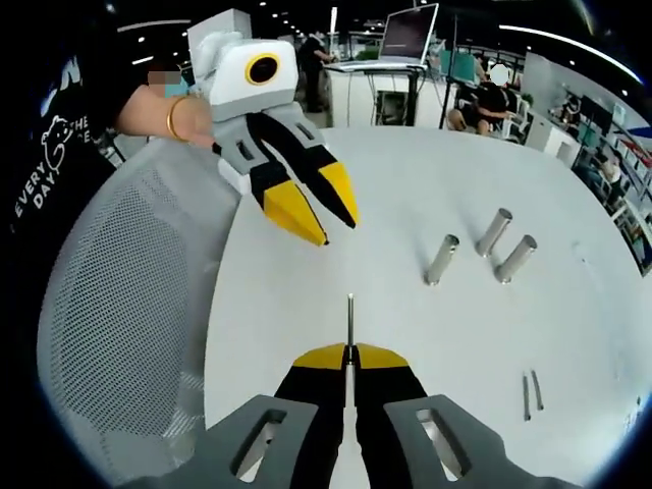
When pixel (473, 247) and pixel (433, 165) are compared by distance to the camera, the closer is pixel (473, 247).
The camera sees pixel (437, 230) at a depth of 249 mm.
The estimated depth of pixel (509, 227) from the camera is 250 mm.
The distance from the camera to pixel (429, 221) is 260 mm.
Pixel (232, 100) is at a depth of 117 mm.
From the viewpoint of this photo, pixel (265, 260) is 231 mm away.
